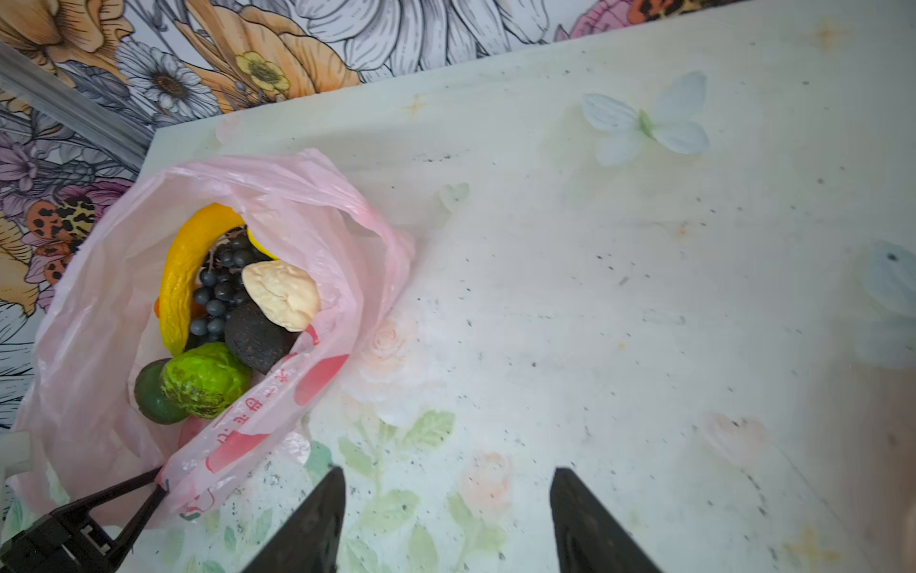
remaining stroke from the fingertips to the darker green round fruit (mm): 183
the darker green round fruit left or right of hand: left
